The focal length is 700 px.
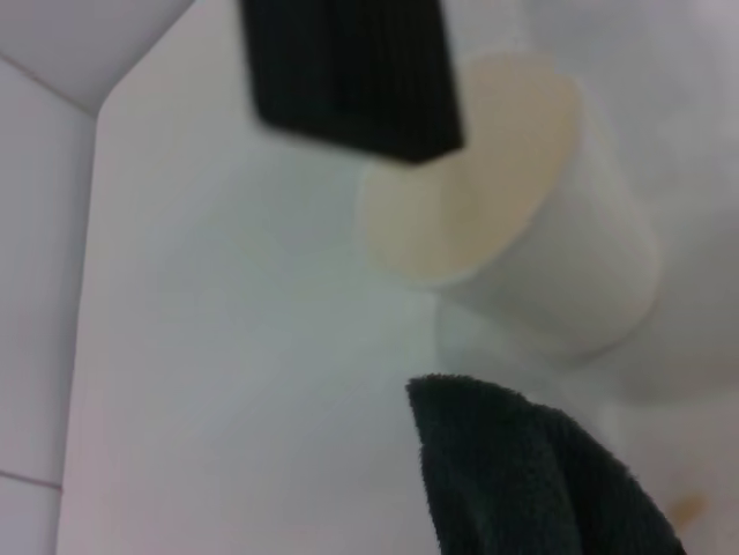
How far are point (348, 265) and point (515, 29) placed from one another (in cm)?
13.4

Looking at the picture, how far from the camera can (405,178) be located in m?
0.218

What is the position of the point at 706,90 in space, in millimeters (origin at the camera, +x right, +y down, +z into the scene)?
(121, -67, 249)

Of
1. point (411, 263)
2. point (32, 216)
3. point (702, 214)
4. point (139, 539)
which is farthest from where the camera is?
point (32, 216)

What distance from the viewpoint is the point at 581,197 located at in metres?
0.180

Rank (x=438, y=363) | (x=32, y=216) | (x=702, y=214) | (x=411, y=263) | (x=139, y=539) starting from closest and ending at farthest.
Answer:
(x=411, y=263) < (x=702, y=214) < (x=438, y=363) < (x=139, y=539) < (x=32, y=216)

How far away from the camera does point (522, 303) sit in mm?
193

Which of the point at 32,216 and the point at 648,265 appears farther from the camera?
the point at 32,216

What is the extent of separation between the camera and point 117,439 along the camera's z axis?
1.314 ft

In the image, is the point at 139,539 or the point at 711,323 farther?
the point at 139,539

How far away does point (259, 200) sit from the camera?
1.349 ft

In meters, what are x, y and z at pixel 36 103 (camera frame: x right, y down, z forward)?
(-0.277, -0.151, 0.605)

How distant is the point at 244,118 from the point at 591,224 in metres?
0.325

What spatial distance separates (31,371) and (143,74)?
291 mm

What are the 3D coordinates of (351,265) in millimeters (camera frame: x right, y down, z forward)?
(-5, -7, 333)

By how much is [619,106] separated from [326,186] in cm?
15.6

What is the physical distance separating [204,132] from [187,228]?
81 mm

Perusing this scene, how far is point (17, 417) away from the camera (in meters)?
0.423

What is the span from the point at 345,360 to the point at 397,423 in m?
0.045

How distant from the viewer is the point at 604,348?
0.233 meters

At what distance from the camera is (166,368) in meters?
0.398

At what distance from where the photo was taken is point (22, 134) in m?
0.569
